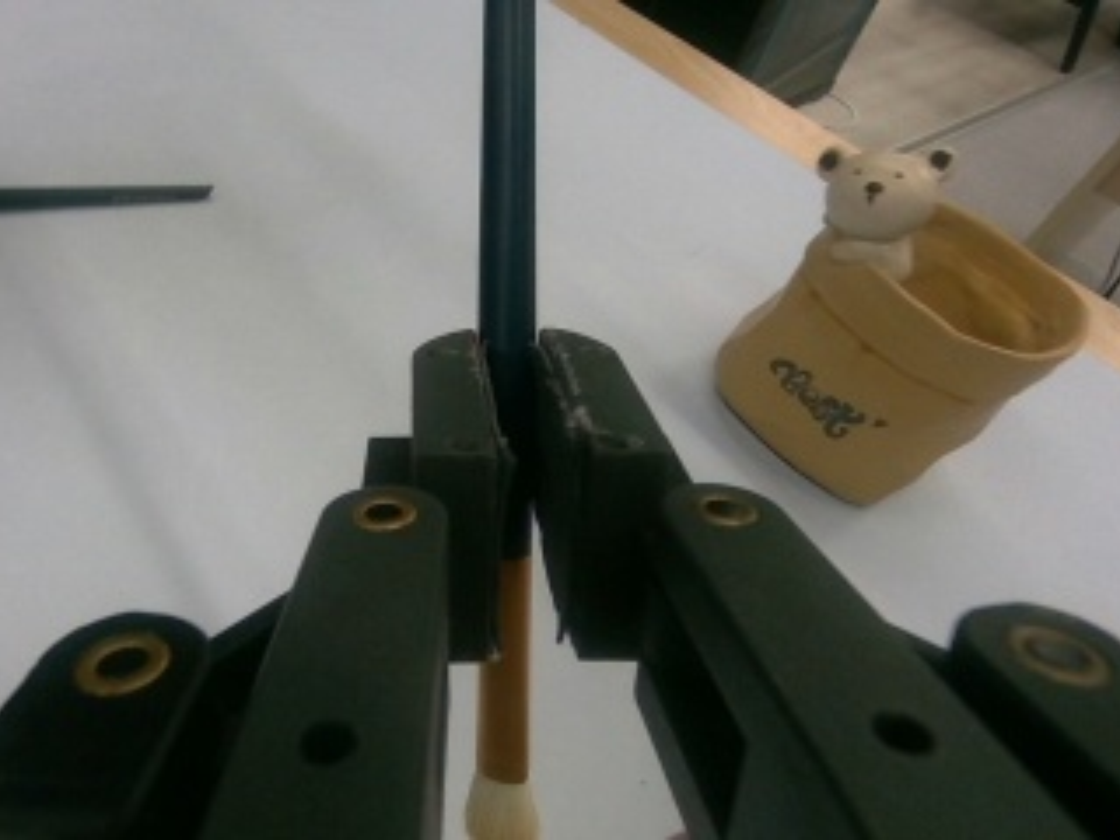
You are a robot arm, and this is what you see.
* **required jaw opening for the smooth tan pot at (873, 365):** 0.098 metres.
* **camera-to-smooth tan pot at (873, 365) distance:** 0.224 metres.
